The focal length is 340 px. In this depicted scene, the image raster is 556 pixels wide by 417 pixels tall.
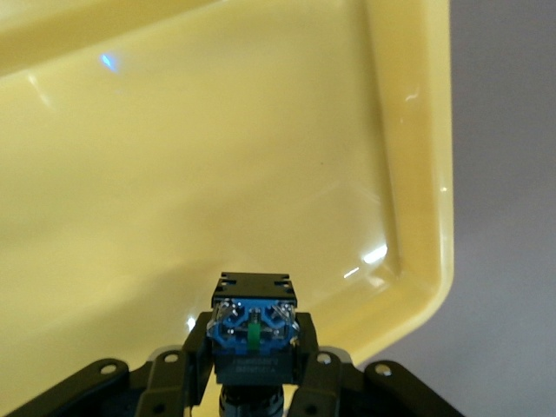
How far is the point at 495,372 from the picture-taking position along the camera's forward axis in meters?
0.416

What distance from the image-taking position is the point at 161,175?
16.4cm

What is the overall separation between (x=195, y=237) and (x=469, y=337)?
1.056ft

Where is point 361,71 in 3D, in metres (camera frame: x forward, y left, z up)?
(0.181, -0.044, 0.075)

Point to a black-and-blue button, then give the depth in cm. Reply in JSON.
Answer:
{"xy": [253, 334], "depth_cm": 12.5}

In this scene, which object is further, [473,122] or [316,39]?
[473,122]

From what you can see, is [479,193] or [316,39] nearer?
[316,39]

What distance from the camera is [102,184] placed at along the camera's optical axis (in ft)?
0.510

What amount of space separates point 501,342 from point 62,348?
436 mm

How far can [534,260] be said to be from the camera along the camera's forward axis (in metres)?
0.337

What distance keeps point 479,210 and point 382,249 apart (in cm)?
9.5

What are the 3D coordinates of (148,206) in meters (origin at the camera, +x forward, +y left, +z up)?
(0.168, 0.066, 0.002)

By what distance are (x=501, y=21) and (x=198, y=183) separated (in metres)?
0.206

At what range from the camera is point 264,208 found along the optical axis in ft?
0.636

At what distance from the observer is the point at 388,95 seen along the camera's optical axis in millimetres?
185

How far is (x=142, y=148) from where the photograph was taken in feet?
0.511

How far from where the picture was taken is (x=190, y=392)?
119 mm

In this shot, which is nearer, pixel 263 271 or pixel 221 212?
pixel 221 212
